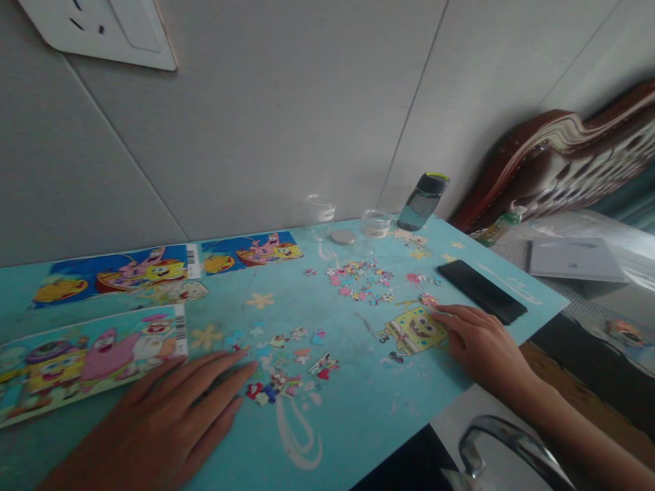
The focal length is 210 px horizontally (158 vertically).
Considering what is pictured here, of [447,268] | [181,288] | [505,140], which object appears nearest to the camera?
[181,288]

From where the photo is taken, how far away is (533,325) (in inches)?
11.41

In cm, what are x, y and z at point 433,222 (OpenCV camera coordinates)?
(29.2, -8.5, 54.1)

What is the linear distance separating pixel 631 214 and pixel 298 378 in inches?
88.39

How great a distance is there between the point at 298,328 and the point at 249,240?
238 millimetres

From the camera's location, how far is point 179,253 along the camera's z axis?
0.386 metres

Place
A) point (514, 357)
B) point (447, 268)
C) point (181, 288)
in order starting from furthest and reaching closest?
point (447, 268) → point (181, 288) → point (514, 357)

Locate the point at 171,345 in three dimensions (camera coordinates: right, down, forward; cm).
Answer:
(-16.8, 14.7, 27.2)

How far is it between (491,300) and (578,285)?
555 millimetres

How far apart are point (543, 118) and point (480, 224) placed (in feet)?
1.397

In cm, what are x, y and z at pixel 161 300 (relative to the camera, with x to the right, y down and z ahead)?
(-21.1, 9.6, 32.3)

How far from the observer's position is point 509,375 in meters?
0.188

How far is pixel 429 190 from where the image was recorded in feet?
1.366

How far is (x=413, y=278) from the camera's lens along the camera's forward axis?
0.372m

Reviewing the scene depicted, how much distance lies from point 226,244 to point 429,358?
40.1 cm

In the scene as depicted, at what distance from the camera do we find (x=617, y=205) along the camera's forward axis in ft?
3.423

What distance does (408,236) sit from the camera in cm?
48.1

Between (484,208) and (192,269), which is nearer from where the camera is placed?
(192,269)

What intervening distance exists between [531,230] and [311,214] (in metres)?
1.089

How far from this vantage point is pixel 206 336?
11.25 inches

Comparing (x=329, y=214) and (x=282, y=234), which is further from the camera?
(x=282, y=234)

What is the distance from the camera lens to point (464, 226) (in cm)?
70.7

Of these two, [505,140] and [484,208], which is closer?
[505,140]
